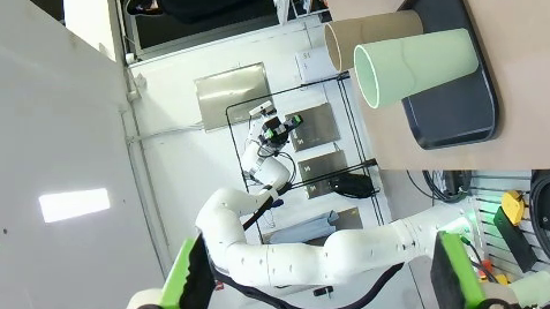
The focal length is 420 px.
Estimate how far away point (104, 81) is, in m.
3.529
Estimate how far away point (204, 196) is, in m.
4.163
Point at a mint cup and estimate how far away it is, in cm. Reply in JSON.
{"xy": [396, 69], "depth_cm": 51.1}
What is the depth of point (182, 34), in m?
4.478
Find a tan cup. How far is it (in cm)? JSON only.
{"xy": [345, 35], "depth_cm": 65.4}
